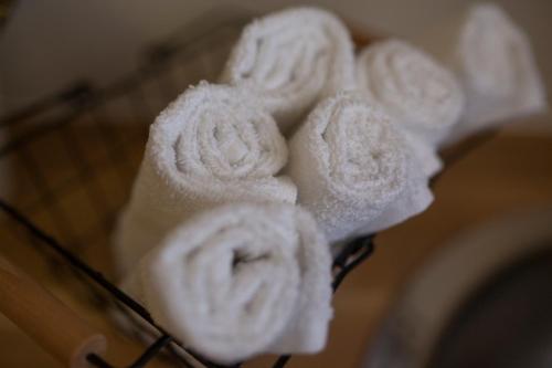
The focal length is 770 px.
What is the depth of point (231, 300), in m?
0.312
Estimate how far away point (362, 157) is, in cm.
37.7
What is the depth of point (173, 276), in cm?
30.4
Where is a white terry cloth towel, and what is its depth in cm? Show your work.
Location: (240, 283)
Edges: (125, 283), (330, 281)
Size in pixels = sqrt((330 - 125)**2 + (283 - 281)**2) = 205 px
Real size ~ 8.5 cm
Distance from the camera = focal length * real size / size in pixels = 770 * 8.5 / 205 = 31.9 cm
